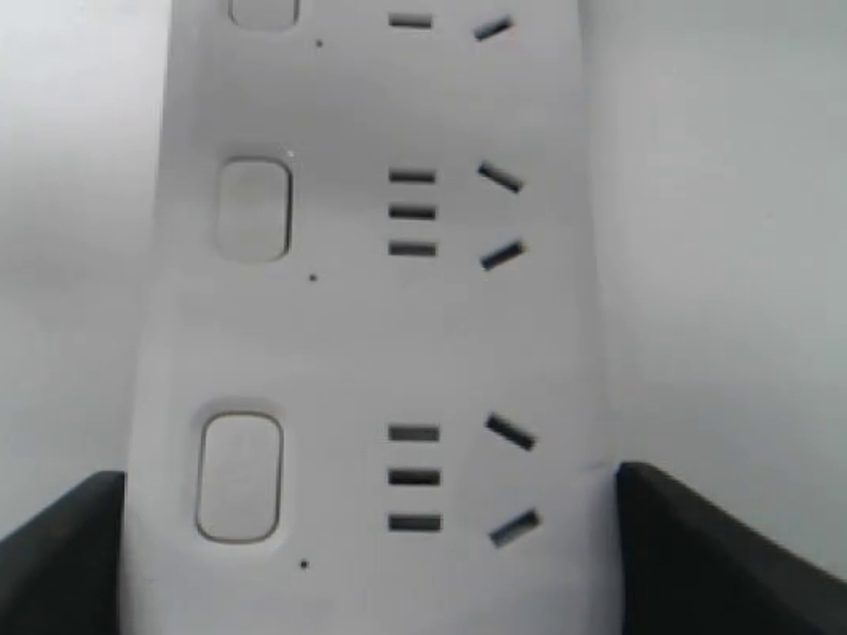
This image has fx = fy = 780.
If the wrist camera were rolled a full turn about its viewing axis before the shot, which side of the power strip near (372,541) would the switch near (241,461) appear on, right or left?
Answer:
Left.
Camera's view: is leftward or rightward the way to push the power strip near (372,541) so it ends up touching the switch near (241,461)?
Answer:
Leftward.
